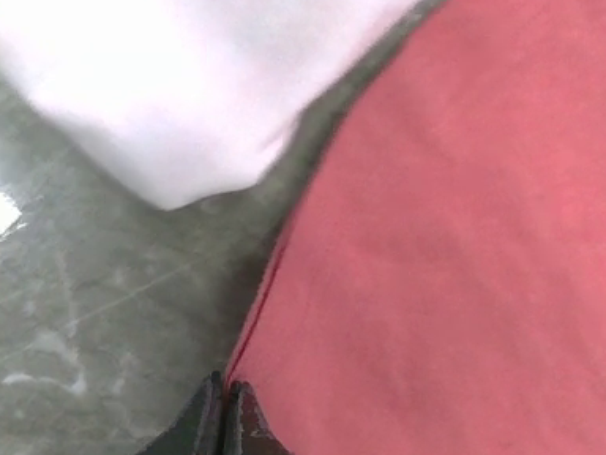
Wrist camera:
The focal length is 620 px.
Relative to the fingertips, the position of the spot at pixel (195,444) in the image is lower.
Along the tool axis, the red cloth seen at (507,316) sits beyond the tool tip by 0.057 meters.
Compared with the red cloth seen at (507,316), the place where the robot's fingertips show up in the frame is lower.
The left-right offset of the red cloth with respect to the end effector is 0.092 meters to the right.
